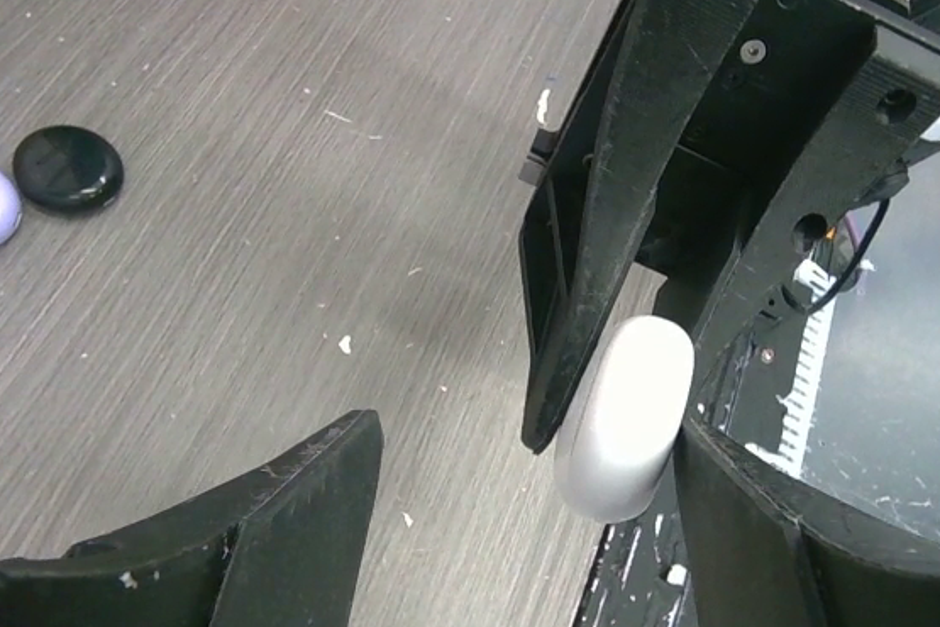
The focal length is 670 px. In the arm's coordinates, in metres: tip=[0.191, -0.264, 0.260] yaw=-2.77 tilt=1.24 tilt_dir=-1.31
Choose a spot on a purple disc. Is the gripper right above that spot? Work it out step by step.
Purple disc: pixel (2, 194)
Where the gripper would land: (380, 520)
Offset right in the image ≈ -0.203 m
Offset up in the image ≈ 0.147 m
Image right, in the arm's axes = (cos(yaw), sin(yaw)) = (cos(-2.77), sin(-2.77)) = (-0.932, -0.363)
Image up, in the arm's axes = (-sin(yaw), cos(yaw)) = (0.363, -0.932)
Move = offset right × image right + offset up × image up = -0.203 × (-0.932, -0.363) + 0.147 × (0.363, -0.932) = (0.243, -0.063) m
Target = tip + move = (0.191, -0.264) + (0.243, -0.063) = (0.434, -0.327) m
Distance to move = √(0.243² + (-0.063)²) = 0.251 m
Lined up (within 0.02 m)? 0.251 ≥ 0.02, so no
